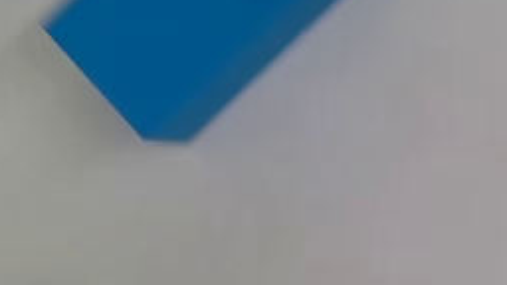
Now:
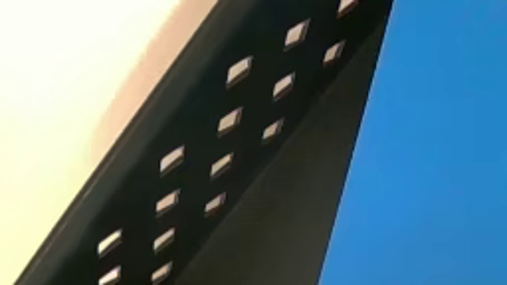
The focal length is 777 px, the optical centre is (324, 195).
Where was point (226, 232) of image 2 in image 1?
out of view
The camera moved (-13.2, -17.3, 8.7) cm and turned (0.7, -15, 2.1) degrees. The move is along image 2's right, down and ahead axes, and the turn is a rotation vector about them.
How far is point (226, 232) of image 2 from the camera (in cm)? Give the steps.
Same point in image 1: out of view, so can't triangulate
Depth by eye ≈ 21.4 cm
